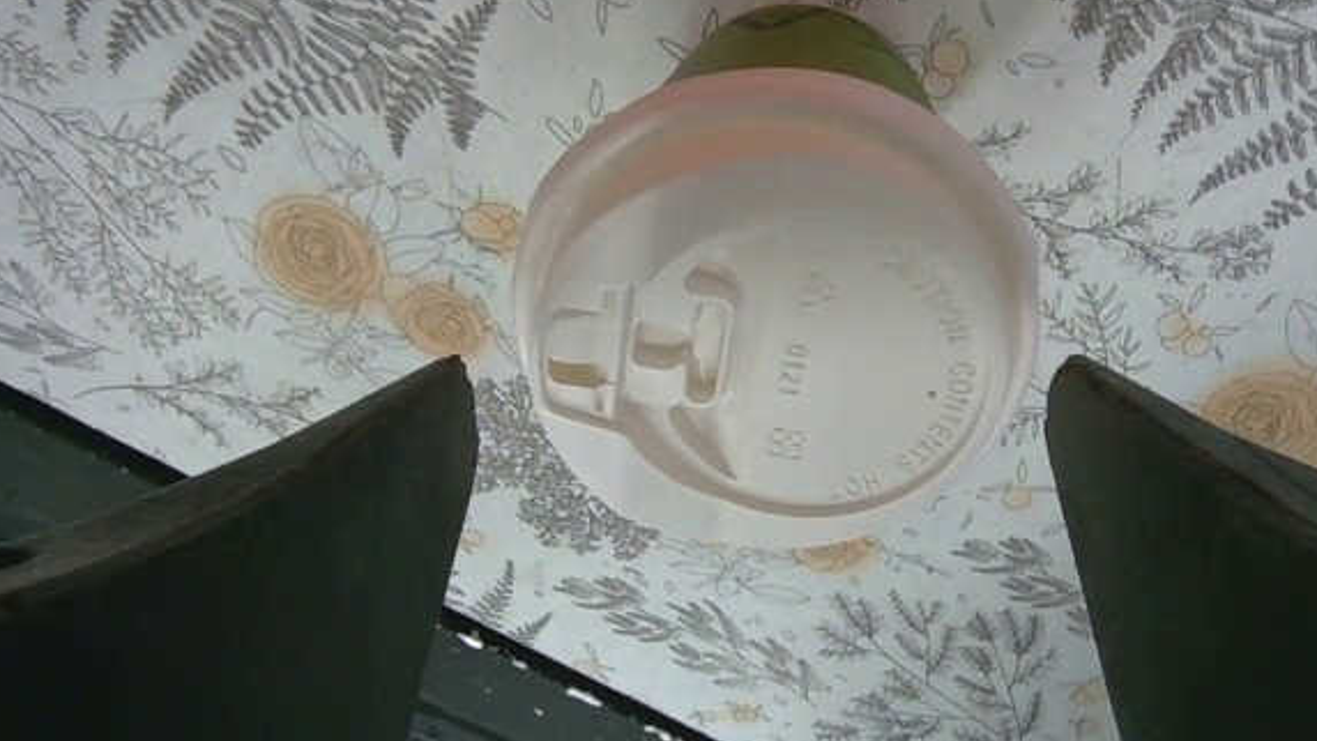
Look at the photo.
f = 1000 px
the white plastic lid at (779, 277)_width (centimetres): 8
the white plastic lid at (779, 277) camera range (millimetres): 152
